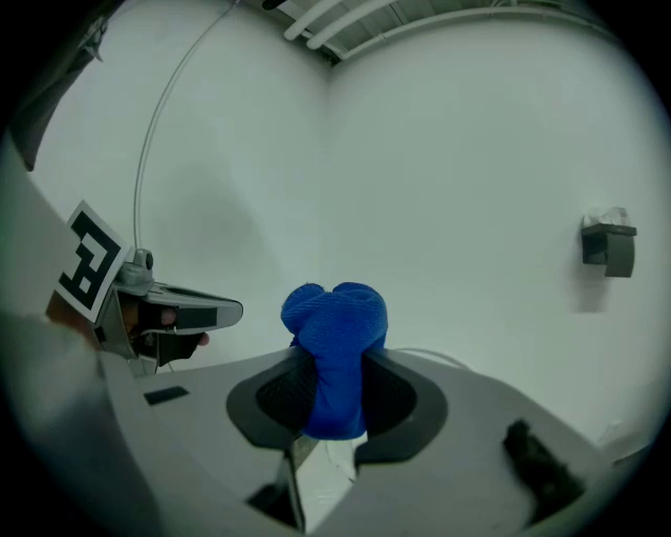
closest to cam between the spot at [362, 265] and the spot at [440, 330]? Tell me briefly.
The spot at [440, 330] is in front.
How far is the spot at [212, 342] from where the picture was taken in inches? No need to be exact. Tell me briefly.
Looks like 17 inches.
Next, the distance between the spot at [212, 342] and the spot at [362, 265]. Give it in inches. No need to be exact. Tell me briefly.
Roughly 25 inches.
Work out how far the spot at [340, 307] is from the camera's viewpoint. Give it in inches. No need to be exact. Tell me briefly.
Maybe 3 inches.
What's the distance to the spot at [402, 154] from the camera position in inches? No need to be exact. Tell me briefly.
About 21 inches from the camera.
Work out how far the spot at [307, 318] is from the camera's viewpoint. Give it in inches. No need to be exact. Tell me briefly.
It's 4 inches away.
